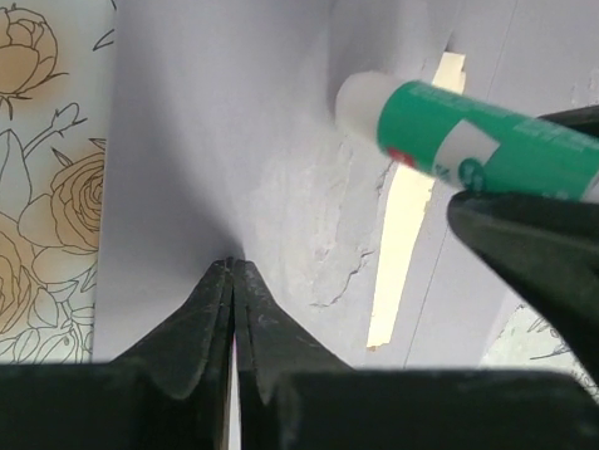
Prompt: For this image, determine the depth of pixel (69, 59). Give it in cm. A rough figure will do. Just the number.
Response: 11

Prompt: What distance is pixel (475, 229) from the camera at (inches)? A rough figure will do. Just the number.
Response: 4

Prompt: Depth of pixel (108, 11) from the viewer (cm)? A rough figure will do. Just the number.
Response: 11

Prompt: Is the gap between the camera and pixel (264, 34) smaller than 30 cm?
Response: yes

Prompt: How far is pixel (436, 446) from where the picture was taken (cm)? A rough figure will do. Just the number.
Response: 3

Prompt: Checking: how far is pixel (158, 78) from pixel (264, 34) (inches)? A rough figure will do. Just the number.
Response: 1

